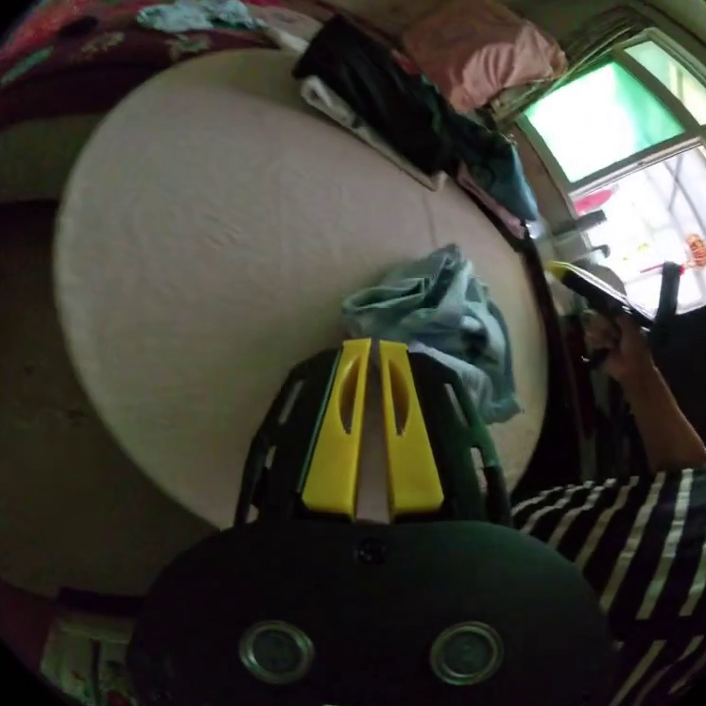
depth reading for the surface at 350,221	11.8 in
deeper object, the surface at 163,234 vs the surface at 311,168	The surface at 311,168
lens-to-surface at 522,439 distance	16.9 in
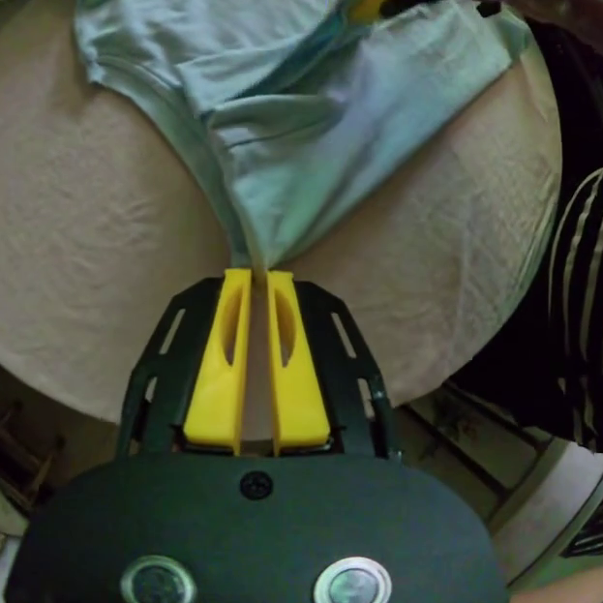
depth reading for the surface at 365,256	8.0 in
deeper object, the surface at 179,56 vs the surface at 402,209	The surface at 402,209
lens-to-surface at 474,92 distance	8.0 in
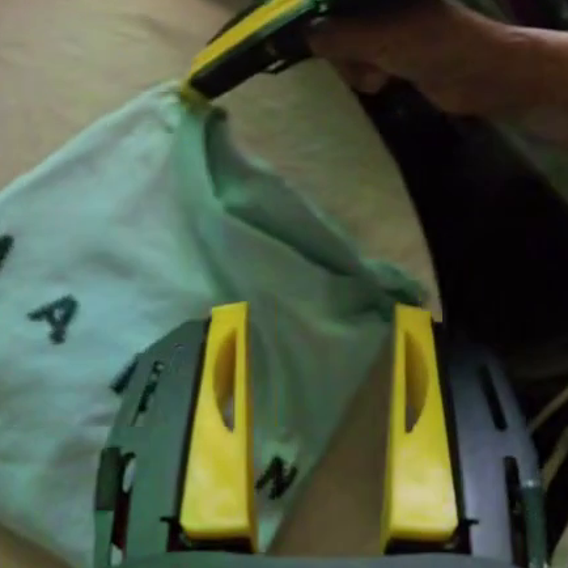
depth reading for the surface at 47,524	4.8 in
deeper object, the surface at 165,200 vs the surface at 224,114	The surface at 224,114
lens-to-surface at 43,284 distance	5.7 in
